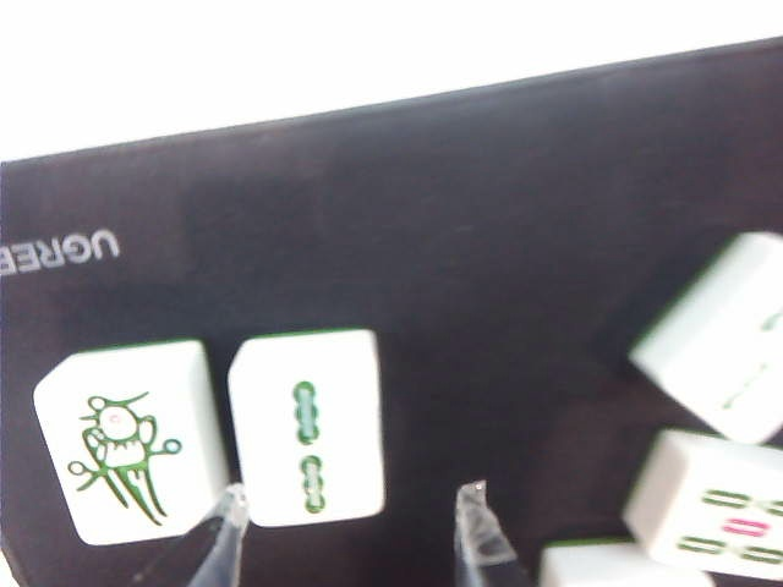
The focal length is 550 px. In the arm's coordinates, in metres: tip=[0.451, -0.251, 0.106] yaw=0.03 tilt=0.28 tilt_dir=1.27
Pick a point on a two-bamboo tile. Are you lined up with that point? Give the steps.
Two-bamboo tile: pixel (307, 422)
Spot straight below the gripper: (348, 419)
Gap right in the picture ≈ -0.010 m
Gap up in the picture ≈ -0.001 m
Picture right, in the arm's axes = (cos(yaw), sin(yaw)) = (cos(0.03), sin(0.03)) = (1.000, 0.030)
Picture up, in the arm's axes = (-sin(yaw), cos(yaw)) = (-0.030, 1.000)
Move = gap right * picture right + gap up * picture up = -0.010 * (1.000, 0.030) + (-0.001) * (-0.030, 1.000) = (-0.010, -0.001) m
New position = tip + move = (0.451, -0.251) + (-0.010, -0.001) = (0.441, -0.252) m
Distance to move = sqrt((-0.010)^2 + (-0.001)^2) = 0.010 m
Lined up (within 0.02 m)? 0.010 < 0.02, so yes
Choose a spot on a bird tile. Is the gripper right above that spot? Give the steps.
Bird tile: pixel (129, 433)
Spot straight below the gripper: (348, 419)
Gap right in the picture ≈ -0.050 m
Gap up in the picture ≈ -0.002 m
Picture right, in the arm's axes = (cos(yaw), sin(yaw)) = (cos(0.03), sin(0.03)) = (1.000, 0.030)
Picture up, in the arm's axes = (-sin(yaw), cos(yaw)) = (-0.030, 1.000)
Move = gap right * picture right + gap up * picture up = -0.050 * (1.000, 0.030) + (-0.002) * (-0.030, 1.000) = (-0.050, -0.004) m
New position = tip + move = (0.451, -0.251) + (-0.050, -0.004) = (0.401, -0.255) m
Distance to move = sqrt((-0.050)^2 + (-0.004)^2) = 0.050 m
Lined up (within 0.02 m)? 0.050 >= 0.02, so no
